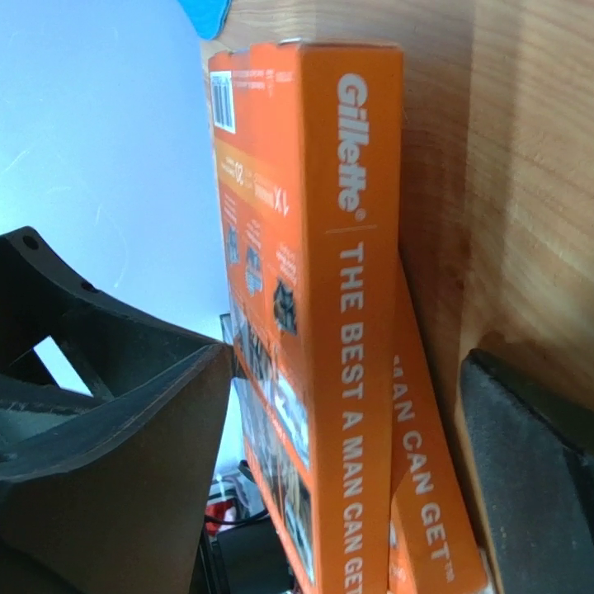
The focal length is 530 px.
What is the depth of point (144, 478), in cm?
8.6
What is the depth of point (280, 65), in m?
0.11
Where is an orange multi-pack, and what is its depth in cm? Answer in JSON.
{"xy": [306, 97], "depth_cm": 10.8}
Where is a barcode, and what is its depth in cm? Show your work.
Position in the image: (221, 91)
Endpoints: (220, 72), (224, 129)
Span in the image = sqrt((224 - 220)**2 + (129 - 72)**2) = 57 px
True span ~ 1.7 cm
Distance = focal length * true span / span in the image = 530 * 1.7 / 57 = 15.8 cm
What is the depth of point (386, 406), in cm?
14.3
